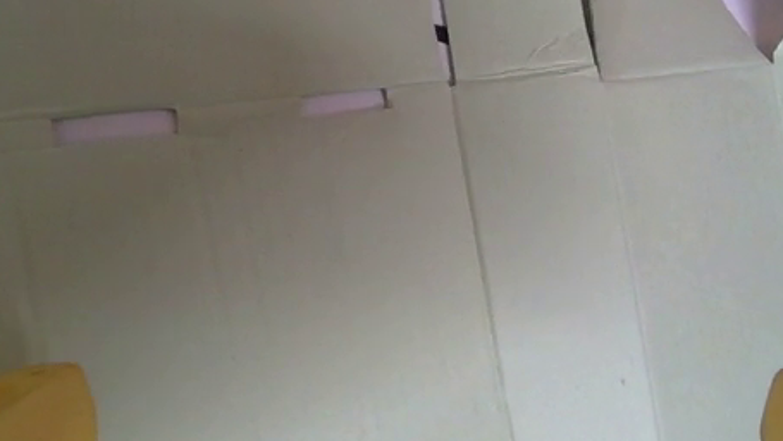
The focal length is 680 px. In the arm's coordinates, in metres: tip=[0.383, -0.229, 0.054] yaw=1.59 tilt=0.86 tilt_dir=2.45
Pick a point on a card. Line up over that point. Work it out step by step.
Card: at (388, 304)
Spot straight below the gripper: (286, 361)
Offset right in the picture ≈ 0.023 m
Offset up in the picture ≈ 0.010 m
Picture right, in the arm's axes = (cos(yaw), sin(yaw)) = (cos(1.59), sin(1.59)) = (-0.019, 1.000)
Picture up, in the arm's axes = (-sin(yaw), cos(yaw)) = (-1.000, -0.019)
Move = offset right × picture right + offset up × picture up = 0.023 × (-0.019, 1.000) + 0.010 × (-1.000, -0.019) = (-0.010, 0.023) m
Target = tip + move = (0.383, -0.229) + (-0.010, 0.023) = (0.373, -0.206) m
Length of the move = √((-0.010)² + 0.023²) = 0.025 m
Lined up already (within 0.02 m)? 0.025 ≥ 0.02, so no
